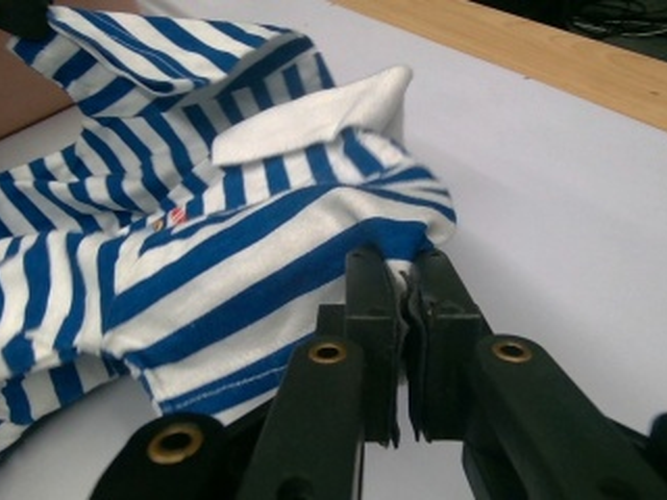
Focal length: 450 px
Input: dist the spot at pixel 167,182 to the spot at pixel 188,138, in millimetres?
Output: approx 24 millimetres
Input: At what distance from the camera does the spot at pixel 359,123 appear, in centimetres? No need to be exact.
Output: 18 centimetres.
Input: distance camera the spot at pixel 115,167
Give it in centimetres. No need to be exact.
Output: Its depth is about 23 centimetres.
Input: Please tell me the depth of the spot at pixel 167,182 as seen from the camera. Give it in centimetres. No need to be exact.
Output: Somewhere near 22 centimetres.
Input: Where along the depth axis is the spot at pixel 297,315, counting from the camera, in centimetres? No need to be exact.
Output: Roughly 13 centimetres from the viewpoint.
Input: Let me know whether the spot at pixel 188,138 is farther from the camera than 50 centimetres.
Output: nope
